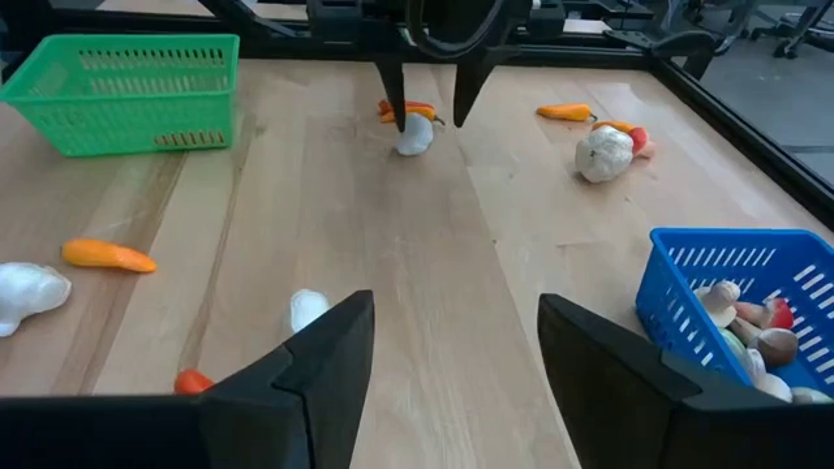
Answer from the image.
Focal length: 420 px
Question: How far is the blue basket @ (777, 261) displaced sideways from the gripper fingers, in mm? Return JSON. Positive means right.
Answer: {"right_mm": 217}

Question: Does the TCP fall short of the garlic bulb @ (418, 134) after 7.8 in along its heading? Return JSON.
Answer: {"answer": true}

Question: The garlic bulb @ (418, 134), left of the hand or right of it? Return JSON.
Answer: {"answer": "left"}

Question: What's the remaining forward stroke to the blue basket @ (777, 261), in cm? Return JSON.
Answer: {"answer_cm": 14.9}

